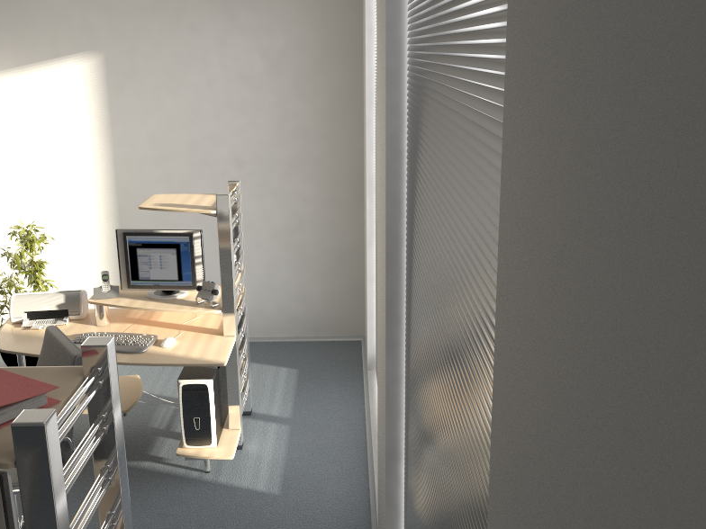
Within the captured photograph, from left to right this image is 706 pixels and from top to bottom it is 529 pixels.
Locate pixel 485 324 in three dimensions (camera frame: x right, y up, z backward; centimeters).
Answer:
(19, -9, -114)

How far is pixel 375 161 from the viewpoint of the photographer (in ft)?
17.9

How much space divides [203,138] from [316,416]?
2.38m

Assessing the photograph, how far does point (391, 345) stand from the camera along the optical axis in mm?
2824

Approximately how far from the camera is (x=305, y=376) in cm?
590

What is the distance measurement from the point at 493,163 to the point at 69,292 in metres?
4.39

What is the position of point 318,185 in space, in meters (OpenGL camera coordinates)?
(-0.27, 0.62, -6.31)

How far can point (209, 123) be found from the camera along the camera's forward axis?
6171 millimetres

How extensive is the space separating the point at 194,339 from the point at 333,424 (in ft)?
3.72

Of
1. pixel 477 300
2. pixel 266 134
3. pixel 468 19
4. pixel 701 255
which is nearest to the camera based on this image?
pixel 701 255

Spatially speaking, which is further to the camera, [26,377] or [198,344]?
[198,344]

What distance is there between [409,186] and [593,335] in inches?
84.1

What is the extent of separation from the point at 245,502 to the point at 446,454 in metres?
2.89

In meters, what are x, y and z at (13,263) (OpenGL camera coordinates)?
(-2.60, 0.01, -6.15)

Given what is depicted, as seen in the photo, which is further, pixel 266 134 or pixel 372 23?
pixel 266 134

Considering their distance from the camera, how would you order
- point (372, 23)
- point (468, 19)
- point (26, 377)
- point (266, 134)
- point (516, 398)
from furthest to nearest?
point (266, 134), point (372, 23), point (26, 377), point (468, 19), point (516, 398)

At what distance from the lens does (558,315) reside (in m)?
0.48

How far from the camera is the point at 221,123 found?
618 cm

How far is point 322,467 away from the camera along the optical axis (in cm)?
462

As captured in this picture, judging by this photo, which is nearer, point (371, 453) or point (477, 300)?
point (477, 300)

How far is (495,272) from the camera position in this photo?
105 centimetres

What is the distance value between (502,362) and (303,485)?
156 inches

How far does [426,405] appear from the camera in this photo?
2.04 meters
